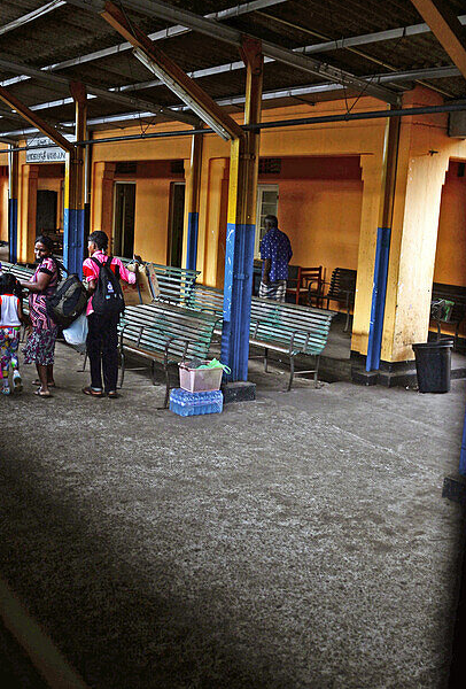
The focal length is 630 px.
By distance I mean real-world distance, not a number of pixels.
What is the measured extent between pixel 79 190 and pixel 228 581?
10.1m

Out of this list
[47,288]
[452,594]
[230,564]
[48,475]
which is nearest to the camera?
[452,594]

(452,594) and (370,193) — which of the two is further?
(370,193)

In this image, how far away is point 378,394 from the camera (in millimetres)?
9301

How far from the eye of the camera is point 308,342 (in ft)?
28.9

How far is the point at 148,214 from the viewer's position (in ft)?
55.4

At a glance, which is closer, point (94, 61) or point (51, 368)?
point (51, 368)

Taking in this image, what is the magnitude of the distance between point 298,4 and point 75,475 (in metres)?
5.33

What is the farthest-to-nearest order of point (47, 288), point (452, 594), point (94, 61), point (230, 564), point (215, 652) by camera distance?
point (94, 61)
point (47, 288)
point (230, 564)
point (215, 652)
point (452, 594)

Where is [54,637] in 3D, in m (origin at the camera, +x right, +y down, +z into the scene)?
(-0.91, 1.47, 3.28)

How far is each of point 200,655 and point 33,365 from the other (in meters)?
6.19

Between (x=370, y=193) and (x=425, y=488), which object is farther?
(x=370, y=193)

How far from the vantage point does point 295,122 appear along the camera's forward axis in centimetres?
654

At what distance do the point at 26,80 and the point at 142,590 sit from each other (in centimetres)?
1166

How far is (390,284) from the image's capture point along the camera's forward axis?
995cm

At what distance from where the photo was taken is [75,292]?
674 cm

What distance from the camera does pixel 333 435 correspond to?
23.1 ft

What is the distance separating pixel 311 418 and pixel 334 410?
0.60m

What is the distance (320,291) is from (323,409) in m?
5.83

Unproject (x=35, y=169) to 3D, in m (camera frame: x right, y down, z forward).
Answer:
(-6.63, -5.88, 19.99)

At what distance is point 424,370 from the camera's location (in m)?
9.39

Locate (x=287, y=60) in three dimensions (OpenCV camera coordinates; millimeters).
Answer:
(716, -3695, 7884)

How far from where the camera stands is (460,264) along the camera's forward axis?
13067 millimetres
